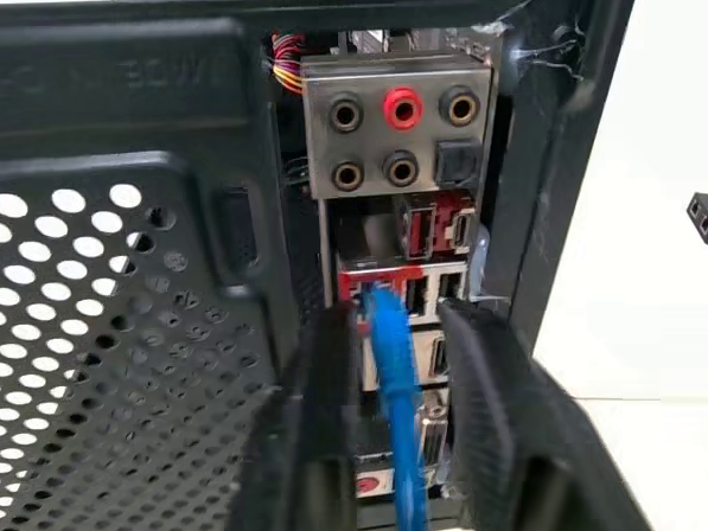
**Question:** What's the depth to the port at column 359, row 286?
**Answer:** About 11.5 cm.

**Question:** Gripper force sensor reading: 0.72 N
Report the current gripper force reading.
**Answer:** The gripper force sensor reads 0.72 N.

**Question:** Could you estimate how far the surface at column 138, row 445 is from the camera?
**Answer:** About 13.2 cm.

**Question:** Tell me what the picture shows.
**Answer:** A dark gripper holds a blue cable-like object in front of a column of audio jacks and other ports on the back of a black computer case.

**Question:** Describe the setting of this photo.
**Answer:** It is the back of a black computer case, with a perforated metal panel on the left and a plain white area on the right.

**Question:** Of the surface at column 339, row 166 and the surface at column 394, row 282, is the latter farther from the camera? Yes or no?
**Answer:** Yes.

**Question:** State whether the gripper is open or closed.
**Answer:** The gripper's dark fingers are closed around something blue.

